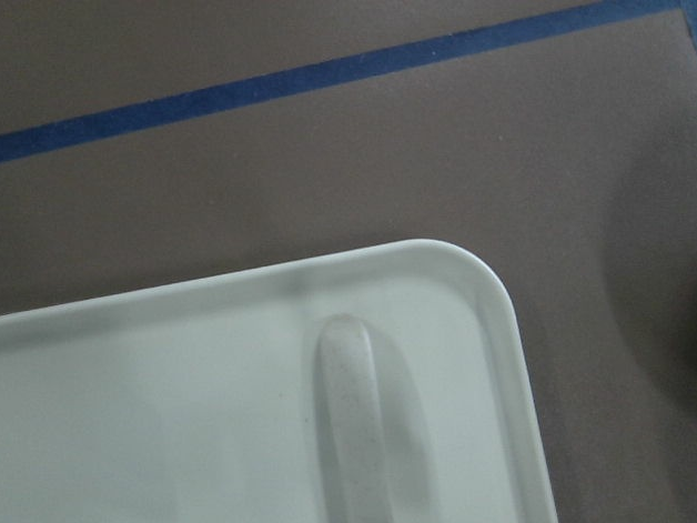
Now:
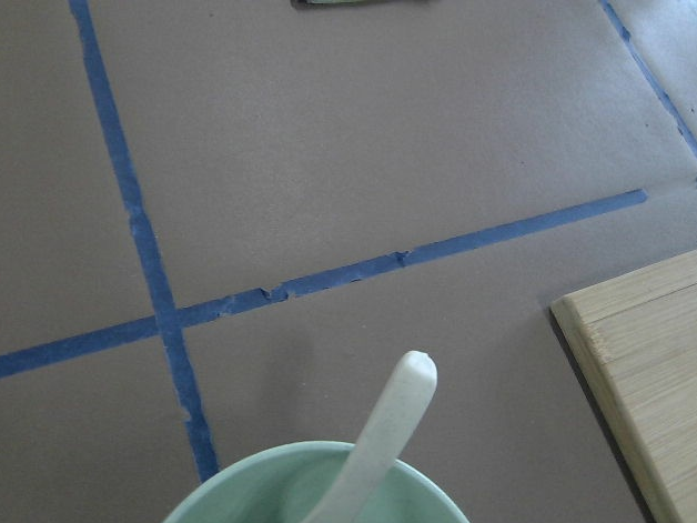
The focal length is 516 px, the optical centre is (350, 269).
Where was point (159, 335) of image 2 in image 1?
[684, 6]
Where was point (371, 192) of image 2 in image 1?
out of view
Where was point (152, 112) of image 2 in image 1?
out of view
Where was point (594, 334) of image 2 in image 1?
out of view
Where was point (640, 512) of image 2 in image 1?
out of view
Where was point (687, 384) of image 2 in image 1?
out of view
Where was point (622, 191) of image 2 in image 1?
out of view
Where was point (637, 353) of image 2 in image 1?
out of view
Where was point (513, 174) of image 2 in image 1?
out of view
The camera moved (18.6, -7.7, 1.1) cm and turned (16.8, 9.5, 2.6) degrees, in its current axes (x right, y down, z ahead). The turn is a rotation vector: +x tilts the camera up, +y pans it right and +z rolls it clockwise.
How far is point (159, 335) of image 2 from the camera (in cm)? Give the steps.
In image 1: (684, 6)
Lens distortion: small
Without the rotation = (684, 6) rotated by (-16.8, -9.5, -2.6) degrees = (542, 179)
Parallax in x = 542 − 159 = 383 px
Pixels from centre = 542 − 350 = 192 px
Depth = (focal length × move right − pixels from centre × move ahead) ÷ parallax = (516 × 18.6 − 192 × 1.1) ÷ 383 = (9597.6 − 211.2) ÷ 383 = 9386.4 ÷ 383 = 24.5 cm
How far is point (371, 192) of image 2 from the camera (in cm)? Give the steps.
In image 1: out of view, so can't triangulate
Estimated depth ≈ 30.2 cm
